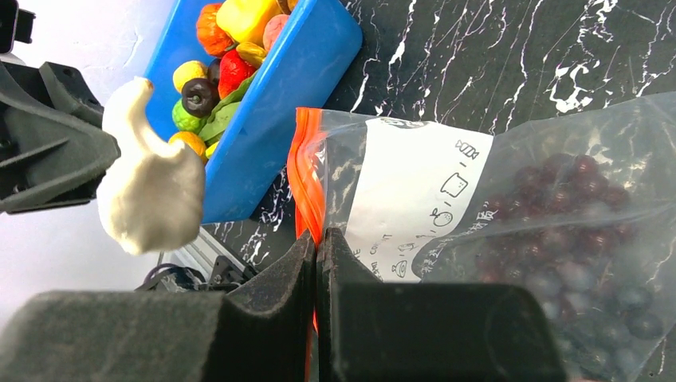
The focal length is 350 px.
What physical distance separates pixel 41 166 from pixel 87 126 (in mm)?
43

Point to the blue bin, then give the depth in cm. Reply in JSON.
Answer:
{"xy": [280, 95], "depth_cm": 39.5}

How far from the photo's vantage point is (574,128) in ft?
0.921

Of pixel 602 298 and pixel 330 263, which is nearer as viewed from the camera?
pixel 330 263

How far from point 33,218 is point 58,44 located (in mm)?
285

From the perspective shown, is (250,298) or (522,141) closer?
(250,298)

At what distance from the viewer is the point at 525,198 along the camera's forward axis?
30.1 centimetres

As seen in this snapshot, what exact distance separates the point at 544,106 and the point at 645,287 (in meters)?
0.158

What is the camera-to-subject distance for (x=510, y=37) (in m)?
0.322

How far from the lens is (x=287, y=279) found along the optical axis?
0.090m

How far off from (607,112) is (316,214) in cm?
26.7

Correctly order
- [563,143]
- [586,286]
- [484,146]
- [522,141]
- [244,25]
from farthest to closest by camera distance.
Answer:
[244,25], [522,141], [563,143], [586,286], [484,146]

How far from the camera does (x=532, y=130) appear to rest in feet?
0.988

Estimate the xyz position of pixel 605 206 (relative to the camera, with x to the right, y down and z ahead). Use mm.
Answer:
(205, 9, 262)

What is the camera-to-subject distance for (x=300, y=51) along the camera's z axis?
1.211 ft

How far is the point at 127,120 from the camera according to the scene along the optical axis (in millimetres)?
185

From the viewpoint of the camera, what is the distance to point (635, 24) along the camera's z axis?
26.3cm

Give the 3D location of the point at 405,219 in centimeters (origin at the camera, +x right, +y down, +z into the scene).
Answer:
(3.0, 1.1, 15.5)
